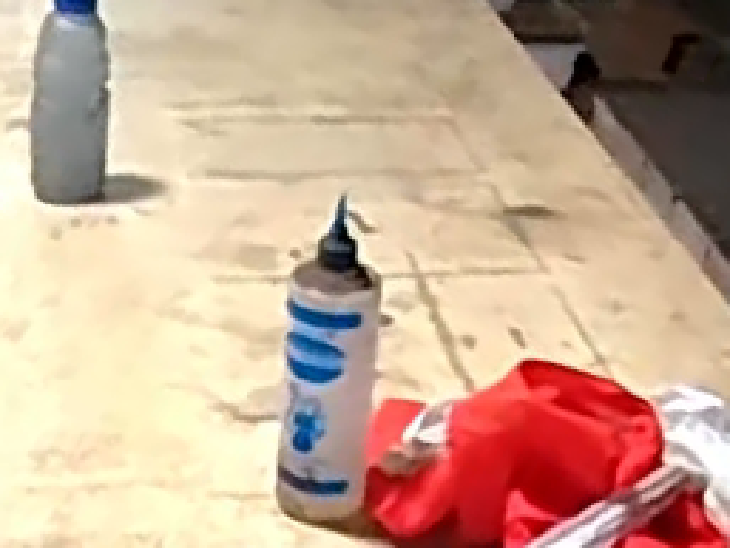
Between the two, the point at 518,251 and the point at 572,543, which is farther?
the point at 518,251

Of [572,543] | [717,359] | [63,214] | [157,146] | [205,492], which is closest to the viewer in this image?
[572,543]

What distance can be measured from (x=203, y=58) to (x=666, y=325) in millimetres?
780

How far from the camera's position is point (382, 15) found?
2.229 m

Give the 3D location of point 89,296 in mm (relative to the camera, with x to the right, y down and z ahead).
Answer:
(-234, 19, 1376)

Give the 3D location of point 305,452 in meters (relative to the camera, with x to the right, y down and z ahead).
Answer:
(-0.039, 0.118, 1.071)

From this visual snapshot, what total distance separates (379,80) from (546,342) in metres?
0.624

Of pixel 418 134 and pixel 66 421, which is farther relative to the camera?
pixel 418 134

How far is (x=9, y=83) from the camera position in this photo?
5.970ft

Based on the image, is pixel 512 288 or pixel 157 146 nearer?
pixel 512 288

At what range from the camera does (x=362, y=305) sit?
1.034m

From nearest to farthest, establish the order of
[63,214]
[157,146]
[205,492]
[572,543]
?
[572,543] → [205,492] → [63,214] → [157,146]

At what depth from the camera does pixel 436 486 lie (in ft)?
3.469

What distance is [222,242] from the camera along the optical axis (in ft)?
4.930

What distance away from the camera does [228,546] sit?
1.064m

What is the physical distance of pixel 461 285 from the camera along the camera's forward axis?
1.420 meters

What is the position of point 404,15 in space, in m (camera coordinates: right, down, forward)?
(0.056, -0.361, 2.247)

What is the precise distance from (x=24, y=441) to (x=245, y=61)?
2.844 feet

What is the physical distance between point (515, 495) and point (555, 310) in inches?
14.72

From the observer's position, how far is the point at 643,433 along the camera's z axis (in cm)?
105.4

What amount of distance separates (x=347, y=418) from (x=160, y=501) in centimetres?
15.2

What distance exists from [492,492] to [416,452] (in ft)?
0.253

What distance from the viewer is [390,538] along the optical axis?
3.503ft
